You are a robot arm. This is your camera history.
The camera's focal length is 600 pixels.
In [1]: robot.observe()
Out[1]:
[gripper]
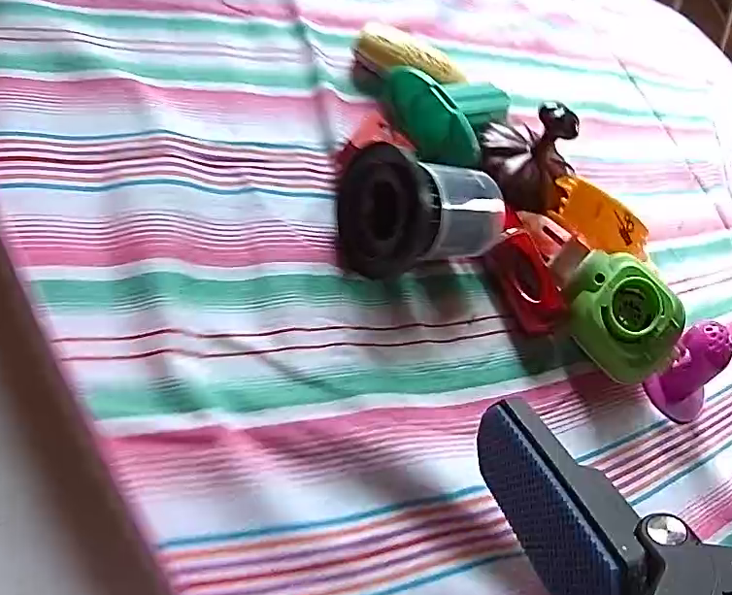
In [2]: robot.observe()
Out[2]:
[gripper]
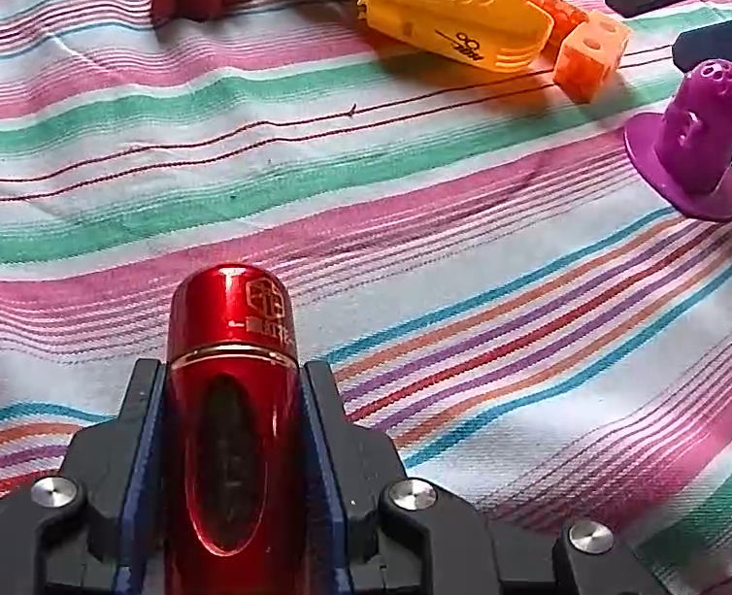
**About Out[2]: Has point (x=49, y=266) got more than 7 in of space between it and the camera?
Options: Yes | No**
No

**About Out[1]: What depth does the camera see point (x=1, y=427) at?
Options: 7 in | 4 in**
7 in

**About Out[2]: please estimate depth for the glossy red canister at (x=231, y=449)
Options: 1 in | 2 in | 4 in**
4 in

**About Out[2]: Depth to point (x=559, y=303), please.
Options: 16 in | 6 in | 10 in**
6 in

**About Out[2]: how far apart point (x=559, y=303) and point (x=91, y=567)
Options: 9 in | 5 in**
5 in

